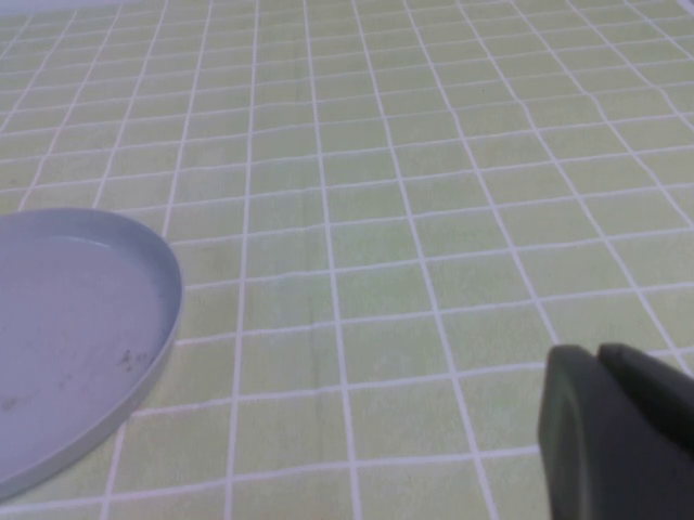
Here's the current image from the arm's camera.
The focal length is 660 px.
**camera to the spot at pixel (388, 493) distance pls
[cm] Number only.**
25.6

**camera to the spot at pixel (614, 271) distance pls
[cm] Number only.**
34.0

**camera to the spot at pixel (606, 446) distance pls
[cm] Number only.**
8.3

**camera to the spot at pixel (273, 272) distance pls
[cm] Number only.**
35.7

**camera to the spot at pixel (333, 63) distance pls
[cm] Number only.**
54.4

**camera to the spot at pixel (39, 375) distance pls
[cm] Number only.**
31.2

